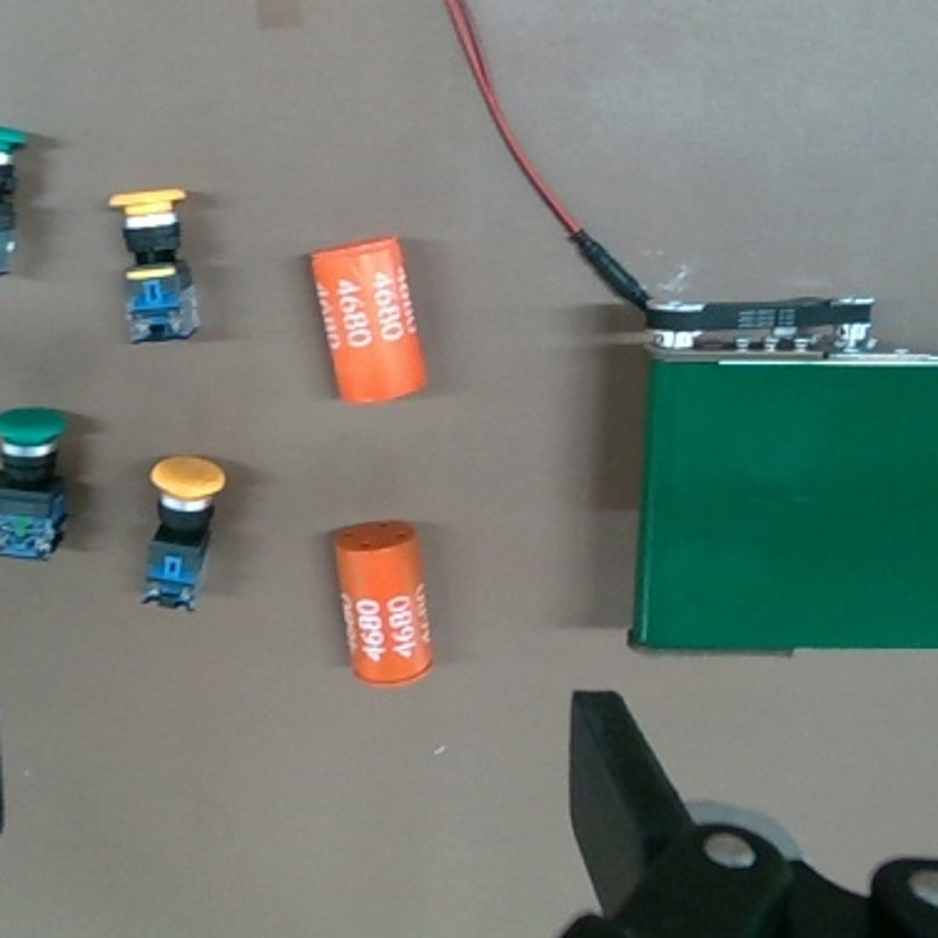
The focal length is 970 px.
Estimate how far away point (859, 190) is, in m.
0.514
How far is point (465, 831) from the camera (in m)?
0.587
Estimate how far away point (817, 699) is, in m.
0.568
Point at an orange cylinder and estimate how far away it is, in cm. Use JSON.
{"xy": [380, 552], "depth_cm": 51.1}
